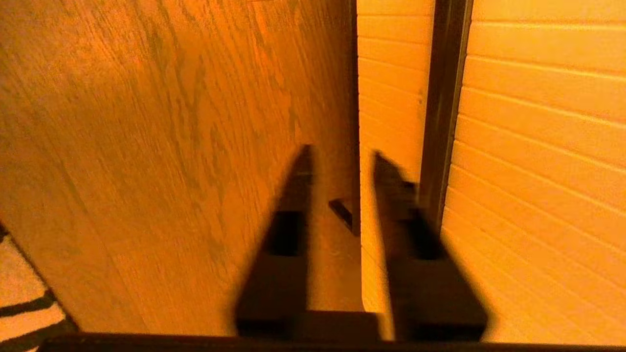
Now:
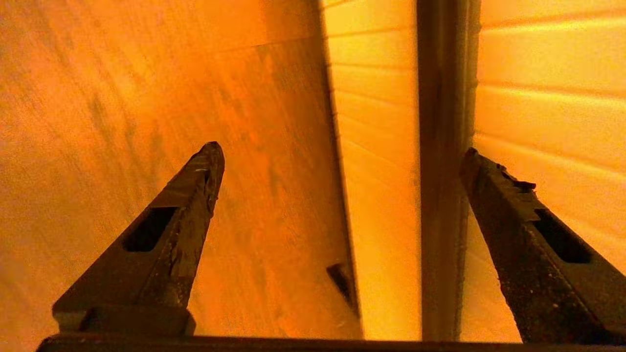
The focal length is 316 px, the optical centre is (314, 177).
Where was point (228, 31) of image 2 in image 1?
out of view
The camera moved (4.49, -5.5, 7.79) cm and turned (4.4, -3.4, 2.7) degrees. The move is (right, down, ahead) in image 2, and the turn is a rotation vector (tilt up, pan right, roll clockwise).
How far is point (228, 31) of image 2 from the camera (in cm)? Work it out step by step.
Match in image 1: out of view, so can't triangulate
Depth by eye ~ 34.0 cm
